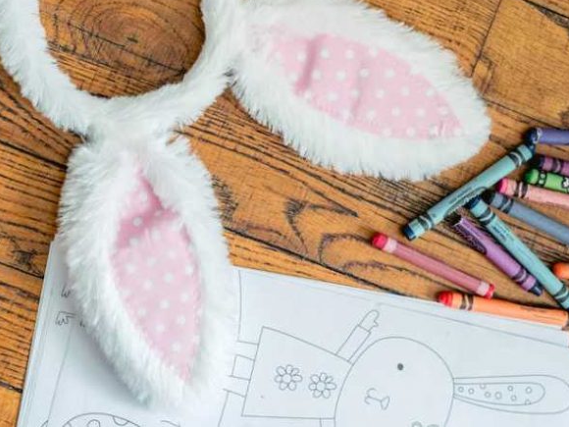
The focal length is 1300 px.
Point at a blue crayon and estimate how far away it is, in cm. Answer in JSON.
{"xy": [469, 190], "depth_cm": 74.7}
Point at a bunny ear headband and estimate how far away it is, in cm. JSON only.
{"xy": [156, 173], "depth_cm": 73.2}
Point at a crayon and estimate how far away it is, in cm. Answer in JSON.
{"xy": [517, 310], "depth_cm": 75.2}
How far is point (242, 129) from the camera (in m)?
0.75
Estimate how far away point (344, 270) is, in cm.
75.4
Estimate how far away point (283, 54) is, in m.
0.74
